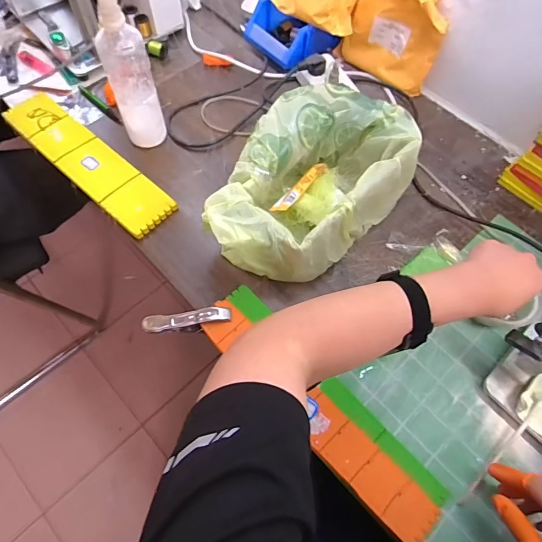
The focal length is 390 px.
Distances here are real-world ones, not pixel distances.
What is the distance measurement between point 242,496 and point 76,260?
4.118 feet

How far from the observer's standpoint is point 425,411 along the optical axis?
0.488 meters

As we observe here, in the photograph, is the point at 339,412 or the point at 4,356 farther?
the point at 4,356

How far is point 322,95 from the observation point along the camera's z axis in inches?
21.43

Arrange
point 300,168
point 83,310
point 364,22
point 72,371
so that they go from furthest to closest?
point 83,310, point 72,371, point 364,22, point 300,168

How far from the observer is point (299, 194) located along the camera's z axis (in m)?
0.528

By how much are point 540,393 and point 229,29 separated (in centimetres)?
81.3

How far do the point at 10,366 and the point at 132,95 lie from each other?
0.939 meters

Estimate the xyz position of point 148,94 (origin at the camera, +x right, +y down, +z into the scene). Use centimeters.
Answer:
(-18.2, -26.1, 57.9)

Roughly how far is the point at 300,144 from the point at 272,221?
123 millimetres

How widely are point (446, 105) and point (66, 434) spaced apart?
1190mm

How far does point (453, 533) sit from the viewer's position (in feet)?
1.444

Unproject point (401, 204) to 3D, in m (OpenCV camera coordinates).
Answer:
(0.207, -0.105, 0.618)

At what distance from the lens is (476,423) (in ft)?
1.586

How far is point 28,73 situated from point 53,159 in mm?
221

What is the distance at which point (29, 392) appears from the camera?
108.6 centimetres

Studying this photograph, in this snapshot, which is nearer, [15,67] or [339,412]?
[339,412]

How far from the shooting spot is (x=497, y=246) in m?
0.436

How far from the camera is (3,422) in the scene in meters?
1.051

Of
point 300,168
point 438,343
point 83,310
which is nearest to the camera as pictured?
point 438,343

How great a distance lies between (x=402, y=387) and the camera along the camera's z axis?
0.498 meters

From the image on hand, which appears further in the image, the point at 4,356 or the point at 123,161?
the point at 4,356

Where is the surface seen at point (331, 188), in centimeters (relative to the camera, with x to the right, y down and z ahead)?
(8.7, -11.8, 55.8)
